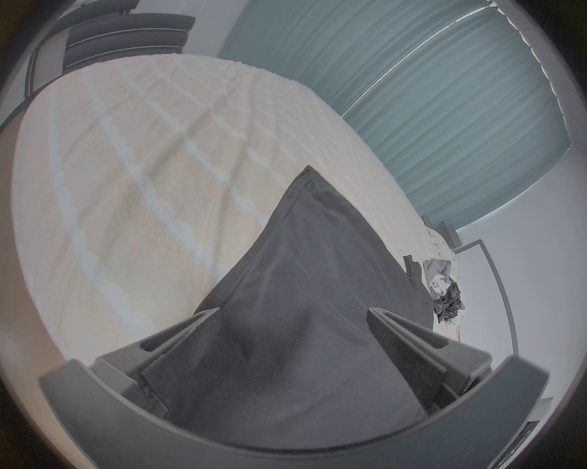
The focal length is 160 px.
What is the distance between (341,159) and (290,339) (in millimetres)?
452

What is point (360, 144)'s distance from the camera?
80.4 centimetres

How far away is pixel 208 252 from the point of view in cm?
12.7

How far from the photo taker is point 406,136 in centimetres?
107.6

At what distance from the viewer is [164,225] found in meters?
0.112

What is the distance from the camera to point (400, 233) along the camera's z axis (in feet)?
1.530

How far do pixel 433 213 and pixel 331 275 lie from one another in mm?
1956

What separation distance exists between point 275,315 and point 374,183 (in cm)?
56.2

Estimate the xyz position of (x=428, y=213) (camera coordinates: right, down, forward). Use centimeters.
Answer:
(151.0, -23.5, 141.3)

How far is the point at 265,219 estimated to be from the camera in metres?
0.178

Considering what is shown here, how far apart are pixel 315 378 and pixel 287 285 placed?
9.9 cm

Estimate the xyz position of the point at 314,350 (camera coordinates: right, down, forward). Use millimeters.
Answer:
(22, 114, 134)

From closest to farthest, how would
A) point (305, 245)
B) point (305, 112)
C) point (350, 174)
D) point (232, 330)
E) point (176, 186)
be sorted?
1. point (232, 330)
2. point (176, 186)
3. point (305, 245)
4. point (350, 174)
5. point (305, 112)

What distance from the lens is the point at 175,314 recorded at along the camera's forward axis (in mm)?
93

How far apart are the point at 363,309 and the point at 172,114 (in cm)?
37.9

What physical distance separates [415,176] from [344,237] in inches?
63.63

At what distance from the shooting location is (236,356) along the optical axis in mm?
99

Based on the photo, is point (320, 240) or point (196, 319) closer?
point (196, 319)

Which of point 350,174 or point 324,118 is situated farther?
point 324,118

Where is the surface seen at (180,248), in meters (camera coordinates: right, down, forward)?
(-0.093, 0.011, 0.115)

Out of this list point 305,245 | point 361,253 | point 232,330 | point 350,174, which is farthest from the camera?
point 350,174

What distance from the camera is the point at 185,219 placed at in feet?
0.412

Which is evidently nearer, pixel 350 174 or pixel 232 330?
pixel 232 330
